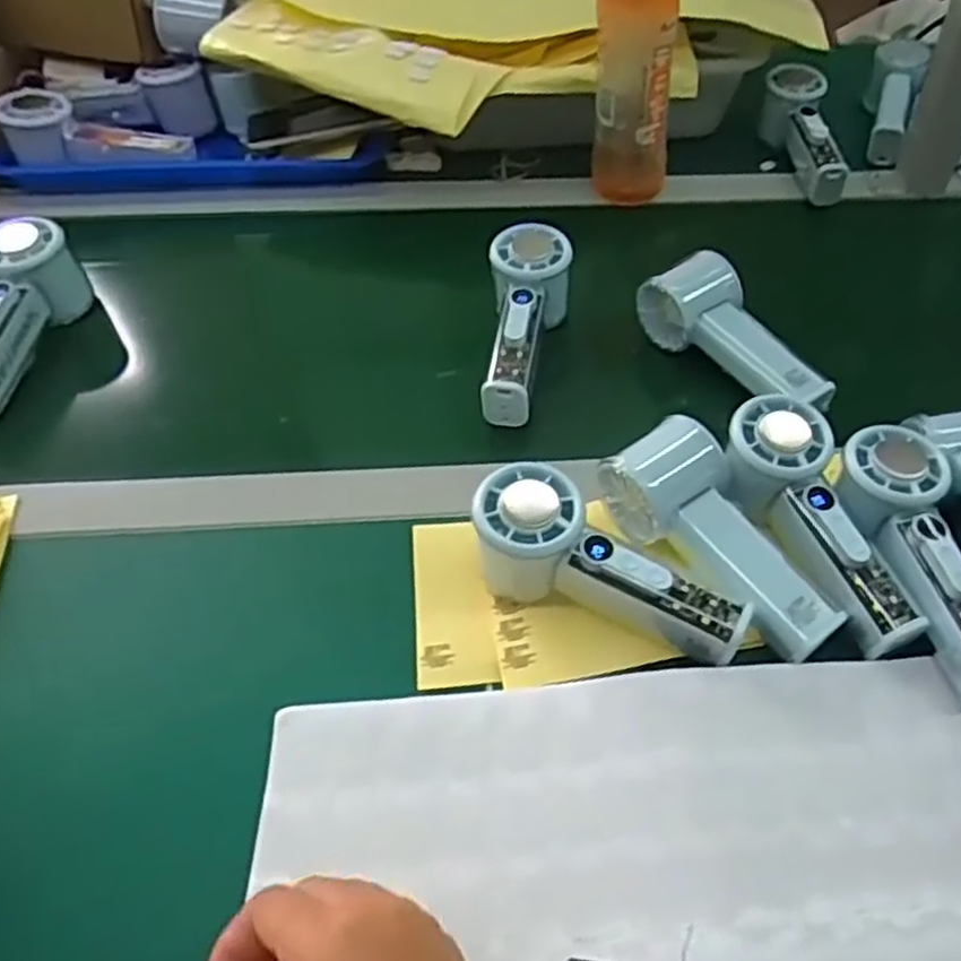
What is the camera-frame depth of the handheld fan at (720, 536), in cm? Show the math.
Edge pixels: (637, 440), (802, 662)
Physical size parallel to the image plane ~ 15.5 cm
Size in the image = sqrt((802 - 637)**2 + (662 - 440)**2) = 277 px
Focal length ~ 810 px
Depth = focal length * physical size / size in the image = 810 * 15.5 / 277 = 45.3 cm
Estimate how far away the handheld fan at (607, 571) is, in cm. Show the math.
Edge pixels: (480, 482), (730, 662)
Physical size parallel to the image plane ~ 16.5 cm
Size in the image = sqrt((730 - 480)**2 + (662 - 482)**2) = 308 px
Depth = focal length * physical size / size in the image = 810 * 16.5 / 308 = 43.4 cm
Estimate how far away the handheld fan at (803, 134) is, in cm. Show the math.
Edge pixels: (781, 63), (817, 207)
Physical size parallel to the image plane ~ 13.8 cm
Size in the image = sqrt((817 - 781)**2 + (207 - 63)**2) = 148 px
Depth = focal length * physical size / size in the image = 810 * 13.8 / 148 = 75.5 cm
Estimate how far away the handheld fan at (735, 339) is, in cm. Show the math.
Edge pixels: (688, 256), (822, 410)
Physical size parallel to the image plane ~ 14.2 cm
Size in the image = sqrt((822 - 688)**2 + (410 - 256)**2) = 204 px
Depth = focal length * physical size / size in the image = 810 * 14.2 / 204 = 56.4 cm
